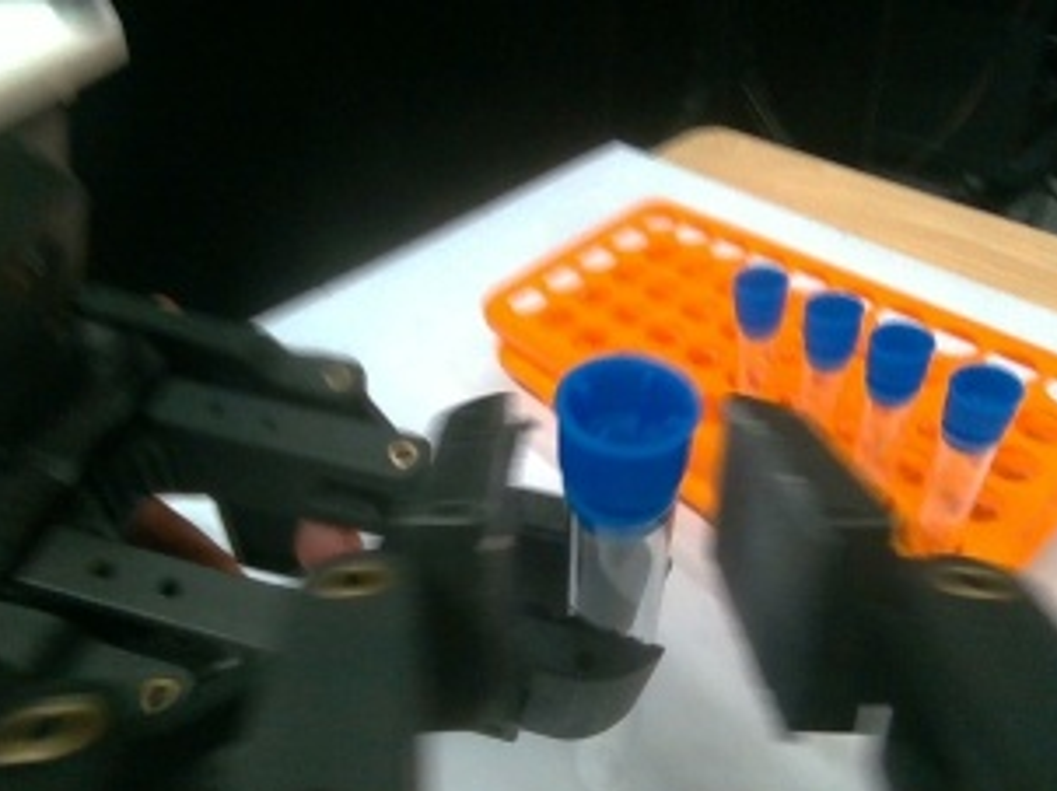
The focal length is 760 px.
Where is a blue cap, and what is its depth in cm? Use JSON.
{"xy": [628, 404], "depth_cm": 7.3}
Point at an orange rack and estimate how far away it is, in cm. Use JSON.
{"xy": [628, 292], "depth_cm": 35.2}
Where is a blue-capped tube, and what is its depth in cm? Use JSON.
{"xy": [988, 393], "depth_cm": 18.1}
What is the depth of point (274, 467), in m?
0.11
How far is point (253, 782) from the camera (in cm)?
6.1
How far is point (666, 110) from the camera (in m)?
1.54
